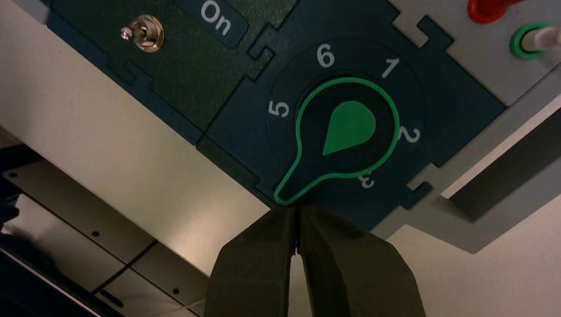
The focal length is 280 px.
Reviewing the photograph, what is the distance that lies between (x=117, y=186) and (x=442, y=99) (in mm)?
272

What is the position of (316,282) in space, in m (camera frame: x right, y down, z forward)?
(0.015, 0.047, 0.106)

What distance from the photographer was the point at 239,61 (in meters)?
0.132

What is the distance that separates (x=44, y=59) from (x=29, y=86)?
33mm

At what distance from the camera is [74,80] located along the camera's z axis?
240 mm

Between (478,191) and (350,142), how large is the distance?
0.083m

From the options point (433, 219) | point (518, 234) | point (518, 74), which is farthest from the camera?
point (518, 234)

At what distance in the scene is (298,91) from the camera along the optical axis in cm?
13.1

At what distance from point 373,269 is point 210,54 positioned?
11.4 cm

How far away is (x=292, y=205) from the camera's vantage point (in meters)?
0.132

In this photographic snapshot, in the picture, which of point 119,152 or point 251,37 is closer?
point 251,37

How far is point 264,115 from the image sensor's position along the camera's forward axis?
0.137 m

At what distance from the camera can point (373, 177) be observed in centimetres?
13.8

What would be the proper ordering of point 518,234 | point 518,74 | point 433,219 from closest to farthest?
point 518,74 → point 433,219 → point 518,234

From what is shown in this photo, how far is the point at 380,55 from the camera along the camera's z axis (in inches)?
4.77

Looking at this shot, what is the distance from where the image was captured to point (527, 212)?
0.434 ft

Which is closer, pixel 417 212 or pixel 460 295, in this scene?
pixel 417 212

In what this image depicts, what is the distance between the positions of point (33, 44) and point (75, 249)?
293 millimetres

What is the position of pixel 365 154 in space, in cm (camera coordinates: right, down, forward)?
(3.6, -0.2, 11.5)

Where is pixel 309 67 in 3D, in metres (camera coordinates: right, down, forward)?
(0.015, -0.042, 0.127)

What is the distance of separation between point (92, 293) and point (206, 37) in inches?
12.90

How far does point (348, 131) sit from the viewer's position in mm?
113

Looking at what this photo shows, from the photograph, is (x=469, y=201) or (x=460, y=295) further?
(x=460, y=295)
